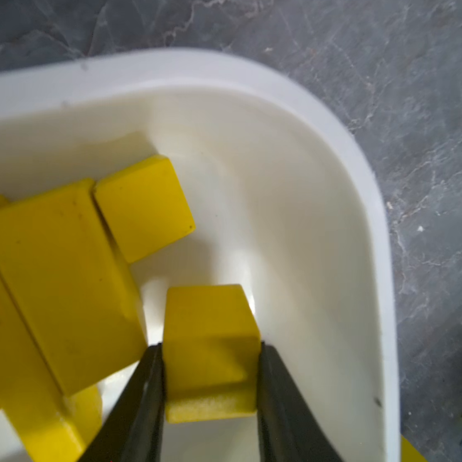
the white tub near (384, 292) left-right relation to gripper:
right
